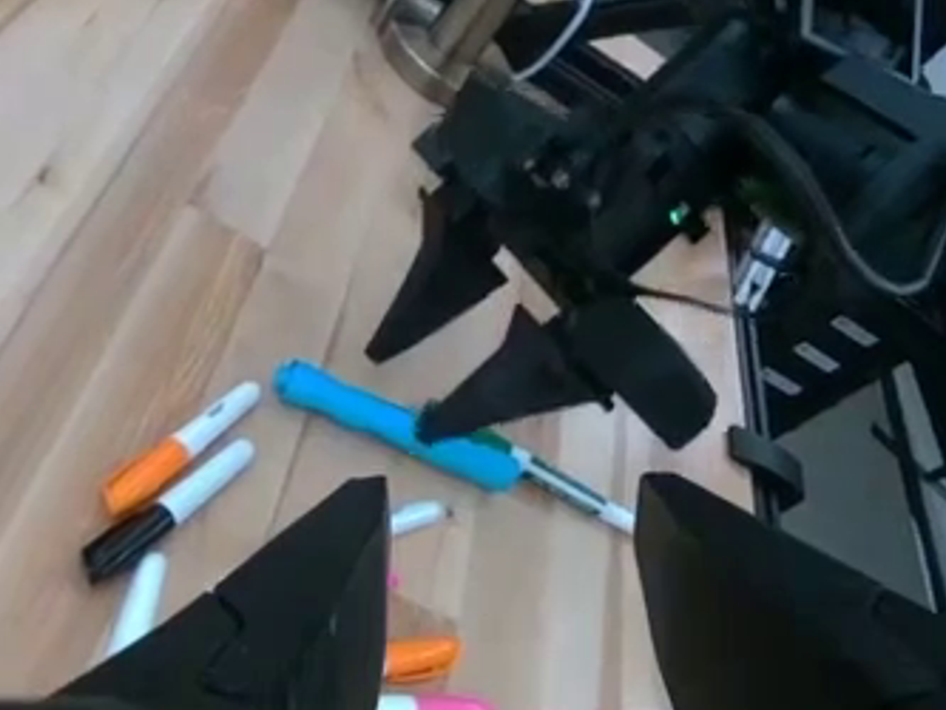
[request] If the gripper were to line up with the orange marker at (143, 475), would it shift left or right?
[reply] Left.
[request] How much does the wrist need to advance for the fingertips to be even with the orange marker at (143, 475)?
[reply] 20.6 cm.
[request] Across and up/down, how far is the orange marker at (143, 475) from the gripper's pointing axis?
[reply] Left by 11.9 cm, down by 10.0 cm.
